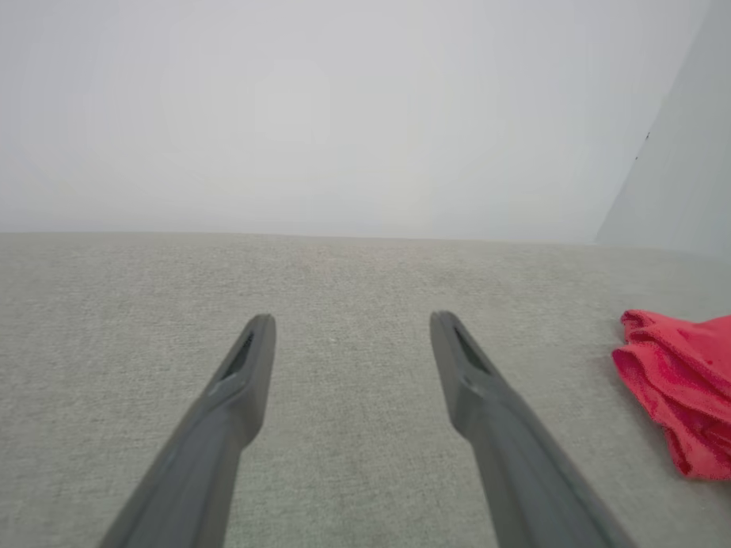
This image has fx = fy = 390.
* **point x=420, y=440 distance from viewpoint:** 19.7 cm
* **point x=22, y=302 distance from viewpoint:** 24.2 cm
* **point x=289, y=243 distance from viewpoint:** 36.7 cm
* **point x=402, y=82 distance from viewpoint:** 48.5 cm
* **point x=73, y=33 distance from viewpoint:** 36.8 cm
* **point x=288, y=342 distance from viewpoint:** 24.1 cm
